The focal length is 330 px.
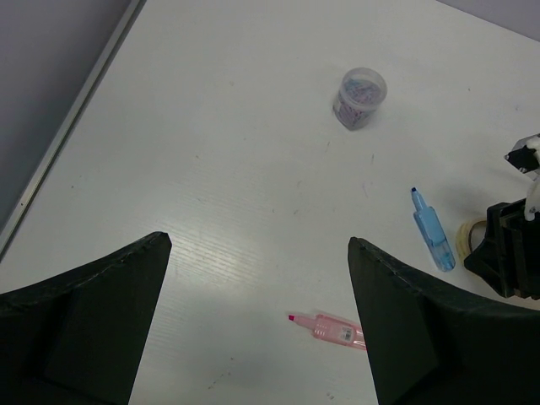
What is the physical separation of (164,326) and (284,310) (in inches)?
5.34

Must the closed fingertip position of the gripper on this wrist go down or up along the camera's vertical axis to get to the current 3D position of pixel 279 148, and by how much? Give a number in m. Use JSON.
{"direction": "up", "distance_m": 0.090}

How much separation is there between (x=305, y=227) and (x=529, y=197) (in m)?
0.23

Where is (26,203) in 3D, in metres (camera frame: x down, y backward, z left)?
(-0.002, -0.378, 0.281)

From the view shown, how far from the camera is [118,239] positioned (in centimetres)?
37.8

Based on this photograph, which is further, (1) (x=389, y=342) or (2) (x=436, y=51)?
(2) (x=436, y=51)

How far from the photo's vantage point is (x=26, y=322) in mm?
64

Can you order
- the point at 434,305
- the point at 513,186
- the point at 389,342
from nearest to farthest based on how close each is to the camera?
the point at 434,305 → the point at 389,342 → the point at 513,186

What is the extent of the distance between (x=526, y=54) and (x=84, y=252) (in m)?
0.72

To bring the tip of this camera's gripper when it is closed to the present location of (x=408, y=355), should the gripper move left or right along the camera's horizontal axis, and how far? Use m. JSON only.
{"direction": "right", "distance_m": 0.042}

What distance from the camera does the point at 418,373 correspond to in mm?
78

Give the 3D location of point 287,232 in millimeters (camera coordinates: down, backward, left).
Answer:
(33, -407, -21)

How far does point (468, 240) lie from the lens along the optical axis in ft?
1.40

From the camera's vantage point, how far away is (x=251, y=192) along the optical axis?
41.3 centimetres

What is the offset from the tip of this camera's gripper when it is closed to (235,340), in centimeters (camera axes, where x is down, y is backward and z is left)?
(13.4, -21.9, 3.2)

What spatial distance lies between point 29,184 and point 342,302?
0.40 m

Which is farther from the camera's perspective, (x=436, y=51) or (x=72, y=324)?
(x=436, y=51)

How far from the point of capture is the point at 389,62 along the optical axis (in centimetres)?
49.4

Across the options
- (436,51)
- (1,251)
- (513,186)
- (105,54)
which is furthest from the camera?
(436,51)

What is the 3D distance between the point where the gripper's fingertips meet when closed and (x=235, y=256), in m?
0.25

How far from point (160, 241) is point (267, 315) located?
26.6 cm

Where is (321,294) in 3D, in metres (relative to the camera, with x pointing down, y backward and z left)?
(0.107, -0.395, -0.062)

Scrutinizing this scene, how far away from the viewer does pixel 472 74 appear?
0.51 metres

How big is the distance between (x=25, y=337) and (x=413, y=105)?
51.9cm

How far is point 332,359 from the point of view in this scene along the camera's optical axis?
1.240ft

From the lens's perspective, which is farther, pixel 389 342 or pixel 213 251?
pixel 213 251

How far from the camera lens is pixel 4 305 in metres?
0.07
